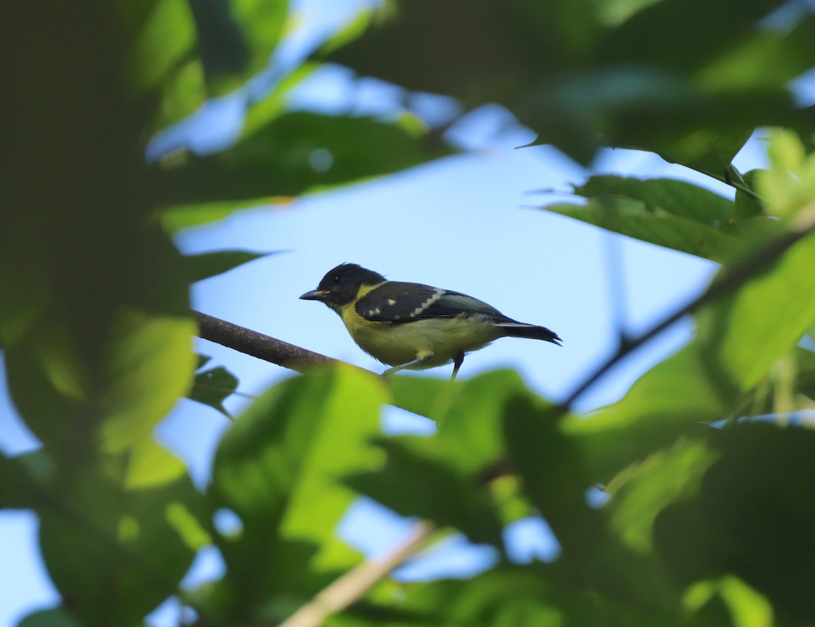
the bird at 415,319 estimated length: 4.3 inches.
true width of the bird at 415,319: 1.4 inches.
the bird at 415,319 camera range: 21.9 inches.
